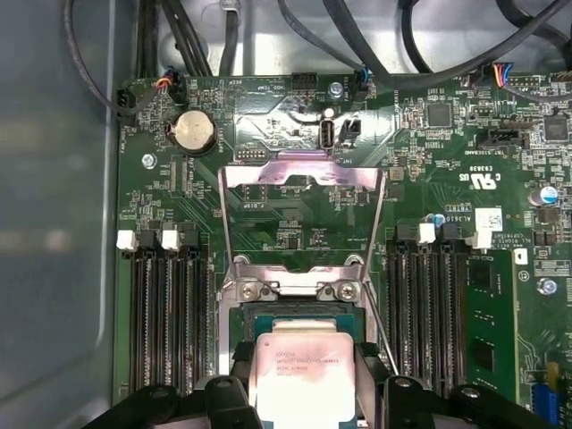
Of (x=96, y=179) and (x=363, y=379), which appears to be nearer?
(x=363, y=379)

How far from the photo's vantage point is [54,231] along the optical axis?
13.3 centimetres

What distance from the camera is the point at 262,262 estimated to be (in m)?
0.17

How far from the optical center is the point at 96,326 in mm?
163

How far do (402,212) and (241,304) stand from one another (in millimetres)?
90

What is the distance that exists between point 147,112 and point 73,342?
11.3cm

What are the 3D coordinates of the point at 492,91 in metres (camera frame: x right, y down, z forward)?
(0.106, -0.064, 0.178)

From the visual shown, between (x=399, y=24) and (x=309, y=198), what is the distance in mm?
112

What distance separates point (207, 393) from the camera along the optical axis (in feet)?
0.33

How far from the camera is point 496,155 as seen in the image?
0.575 feet

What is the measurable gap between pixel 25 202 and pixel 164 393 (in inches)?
3.08

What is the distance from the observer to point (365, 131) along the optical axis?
178 mm

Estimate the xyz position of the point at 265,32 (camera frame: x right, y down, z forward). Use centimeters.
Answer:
(-1.0, -10.4, 19.6)

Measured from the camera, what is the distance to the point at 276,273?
16.7 centimetres

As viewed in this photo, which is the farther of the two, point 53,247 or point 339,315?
point 339,315

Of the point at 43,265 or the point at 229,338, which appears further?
the point at 229,338

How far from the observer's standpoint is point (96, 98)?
164mm
